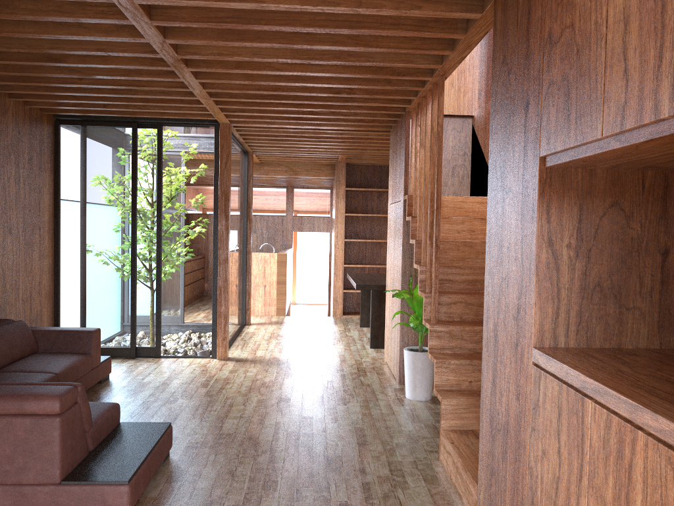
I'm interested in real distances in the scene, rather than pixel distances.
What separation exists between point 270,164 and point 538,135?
7304mm

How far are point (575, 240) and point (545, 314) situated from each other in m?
0.27

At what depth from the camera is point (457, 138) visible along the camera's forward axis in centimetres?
587

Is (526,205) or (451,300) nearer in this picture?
(526,205)

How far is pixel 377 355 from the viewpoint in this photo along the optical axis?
6.09 metres

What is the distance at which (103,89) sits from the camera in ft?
14.7

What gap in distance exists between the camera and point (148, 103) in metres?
4.77

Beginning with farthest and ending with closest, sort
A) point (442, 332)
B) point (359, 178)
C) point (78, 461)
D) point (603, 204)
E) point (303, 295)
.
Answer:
1. point (303, 295)
2. point (359, 178)
3. point (442, 332)
4. point (78, 461)
5. point (603, 204)

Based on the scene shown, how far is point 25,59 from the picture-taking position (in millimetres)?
3626

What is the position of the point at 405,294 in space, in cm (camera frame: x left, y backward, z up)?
(-44, -435, -28)

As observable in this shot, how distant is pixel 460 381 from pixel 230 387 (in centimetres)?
207

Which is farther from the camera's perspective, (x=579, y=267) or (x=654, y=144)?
(x=579, y=267)

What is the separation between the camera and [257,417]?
4.00 m

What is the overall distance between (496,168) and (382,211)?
6.65 m

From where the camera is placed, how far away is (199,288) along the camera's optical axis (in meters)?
10.5

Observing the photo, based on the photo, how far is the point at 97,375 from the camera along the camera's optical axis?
15.1 ft

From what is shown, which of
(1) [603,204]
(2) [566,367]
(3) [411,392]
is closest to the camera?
(2) [566,367]

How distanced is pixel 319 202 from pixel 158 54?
306 inches

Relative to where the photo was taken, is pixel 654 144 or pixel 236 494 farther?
pixel 236 494

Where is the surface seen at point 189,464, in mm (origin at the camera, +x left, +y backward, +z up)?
(858, -3182, -1136)

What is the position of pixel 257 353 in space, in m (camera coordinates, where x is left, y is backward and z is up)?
(0.92, -6.05, -1.01)

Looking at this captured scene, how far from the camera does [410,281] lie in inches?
182

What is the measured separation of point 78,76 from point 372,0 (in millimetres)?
2346
